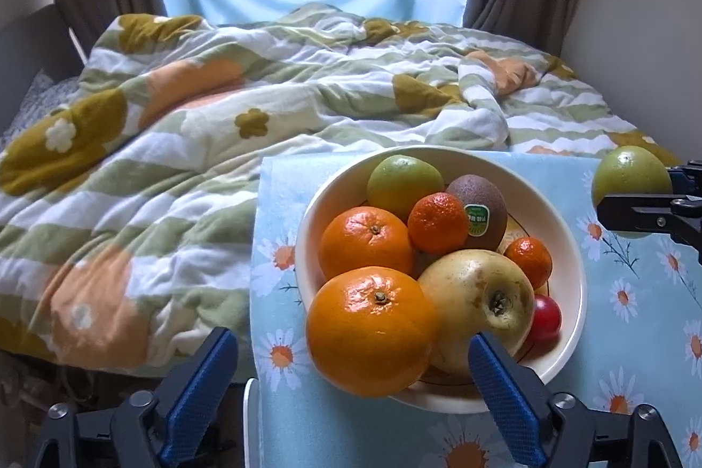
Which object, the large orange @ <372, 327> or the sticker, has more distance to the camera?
the sticker
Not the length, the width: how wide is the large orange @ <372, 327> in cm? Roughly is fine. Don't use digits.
five centimetres
